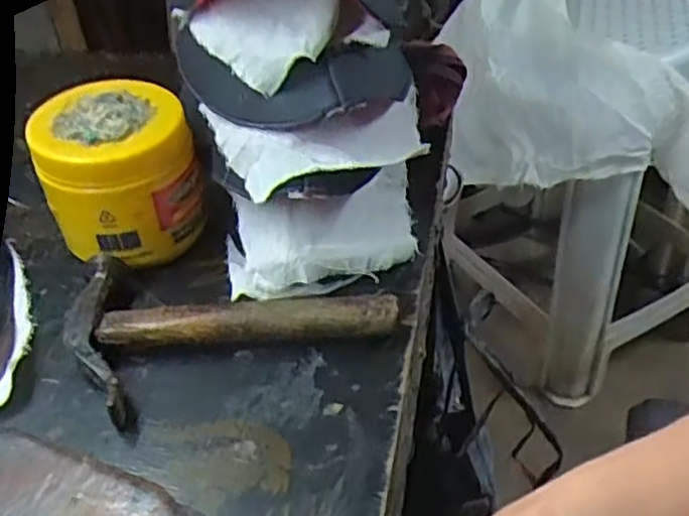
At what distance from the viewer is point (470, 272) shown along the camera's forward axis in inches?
53.25

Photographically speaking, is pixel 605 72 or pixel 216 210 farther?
pixel 605 72

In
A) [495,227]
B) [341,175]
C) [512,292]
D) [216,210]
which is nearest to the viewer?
[341,175]

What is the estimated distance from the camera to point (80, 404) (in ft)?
1.281

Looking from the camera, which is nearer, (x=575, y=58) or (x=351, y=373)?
(x=351, y=373)

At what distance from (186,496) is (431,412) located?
1.950 ft

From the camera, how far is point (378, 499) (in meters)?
0.333

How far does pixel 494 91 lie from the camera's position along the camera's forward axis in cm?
103.1

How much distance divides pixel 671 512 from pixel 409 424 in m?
0.155

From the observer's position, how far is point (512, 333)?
1263 mm

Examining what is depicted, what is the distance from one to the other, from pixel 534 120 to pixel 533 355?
444 millimetres

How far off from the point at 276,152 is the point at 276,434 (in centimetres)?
15.2

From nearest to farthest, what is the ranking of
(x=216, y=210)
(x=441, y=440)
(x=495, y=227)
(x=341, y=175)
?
(x=341, y=175), (x=216, y=210), (x=441, y=440), (x=495, y=227)

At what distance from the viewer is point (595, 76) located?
0.951m

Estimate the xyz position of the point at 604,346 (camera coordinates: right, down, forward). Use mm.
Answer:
(426, 144, 1184)

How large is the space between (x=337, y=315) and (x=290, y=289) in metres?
0.046

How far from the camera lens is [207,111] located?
0.460 meters

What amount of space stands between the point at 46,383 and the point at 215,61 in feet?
0.695

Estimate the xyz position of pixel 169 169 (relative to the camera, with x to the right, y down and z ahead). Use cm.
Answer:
(-10.5, -5.3, 43.7)

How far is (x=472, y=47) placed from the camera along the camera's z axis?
40.40 inches

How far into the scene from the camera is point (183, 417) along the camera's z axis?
377 mm

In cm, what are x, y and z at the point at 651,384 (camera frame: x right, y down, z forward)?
(53.2, 21.9, 125.5)

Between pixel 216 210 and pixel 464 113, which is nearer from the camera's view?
pixel 216 210
